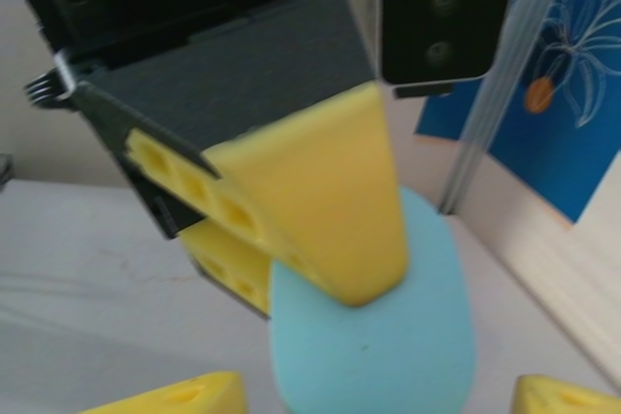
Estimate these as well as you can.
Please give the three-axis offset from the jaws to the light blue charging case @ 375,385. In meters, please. Left by 0.001m, up by 0.008m and back by 0.005m
